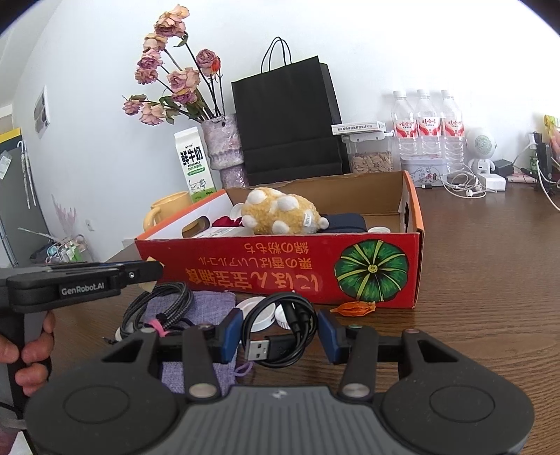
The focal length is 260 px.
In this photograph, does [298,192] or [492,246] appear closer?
[492,246]

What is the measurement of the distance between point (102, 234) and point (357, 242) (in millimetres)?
1640

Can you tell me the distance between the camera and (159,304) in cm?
24.8

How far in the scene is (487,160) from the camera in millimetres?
460

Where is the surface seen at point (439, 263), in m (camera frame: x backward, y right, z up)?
(-0.245, 0.172, -0.011)

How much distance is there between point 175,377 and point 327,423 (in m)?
0.15

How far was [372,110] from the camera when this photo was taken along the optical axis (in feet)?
1.87

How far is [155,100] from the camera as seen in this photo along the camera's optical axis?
0.78m

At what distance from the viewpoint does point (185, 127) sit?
0.80 m

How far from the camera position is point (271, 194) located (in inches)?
12.23

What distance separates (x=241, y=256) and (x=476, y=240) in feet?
0.94

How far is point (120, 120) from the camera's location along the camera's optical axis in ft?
2.92

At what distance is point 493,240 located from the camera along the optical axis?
251mm

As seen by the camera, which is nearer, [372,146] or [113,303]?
[113,303]

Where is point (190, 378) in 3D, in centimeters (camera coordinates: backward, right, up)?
(-6.0, -2.4, -3.3)

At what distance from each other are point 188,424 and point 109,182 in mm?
1420

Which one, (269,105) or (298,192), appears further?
(269,105)

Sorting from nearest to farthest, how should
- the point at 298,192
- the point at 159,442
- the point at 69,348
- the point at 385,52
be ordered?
the point at 159,442, the point at 69,348, the point at 298,192, the point at 385,52

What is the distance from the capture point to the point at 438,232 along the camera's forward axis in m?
0.30

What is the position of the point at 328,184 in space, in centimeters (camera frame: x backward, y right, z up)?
(-40.0, 7.6, 10.8)

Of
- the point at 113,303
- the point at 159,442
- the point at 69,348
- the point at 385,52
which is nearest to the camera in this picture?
the point at 159,442

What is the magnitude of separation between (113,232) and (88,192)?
1.041ft

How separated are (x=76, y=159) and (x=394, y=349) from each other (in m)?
1.77
